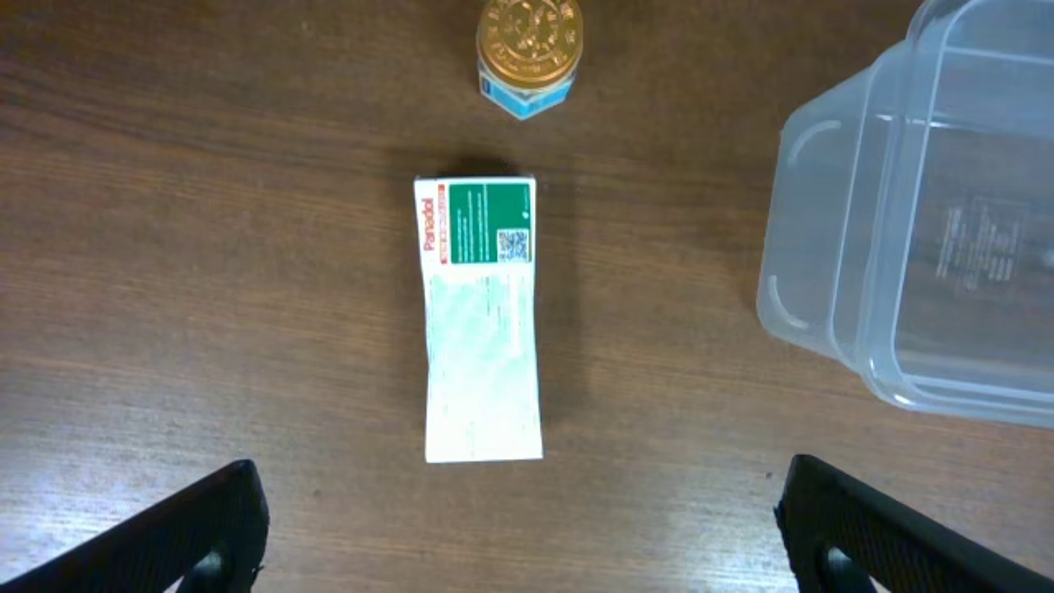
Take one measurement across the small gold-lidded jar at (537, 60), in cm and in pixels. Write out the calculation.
Real span ≈ 3.8 cm
Edge pixels: (478, 60), (578, 60)
Span in the image = 578 − 478 = 100 px
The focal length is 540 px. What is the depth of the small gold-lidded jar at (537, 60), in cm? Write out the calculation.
Distance = focal length × real span / span in the image = 540 × 3.8 / 100 = 20.5 cm
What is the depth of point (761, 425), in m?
0.268
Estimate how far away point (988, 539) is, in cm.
27.9
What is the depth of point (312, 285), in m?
0.249
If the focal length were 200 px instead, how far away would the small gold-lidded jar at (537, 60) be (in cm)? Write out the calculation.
Distance = focal length × real span / span in the image = 200 × 3.8 / 100 = 7.6 cm
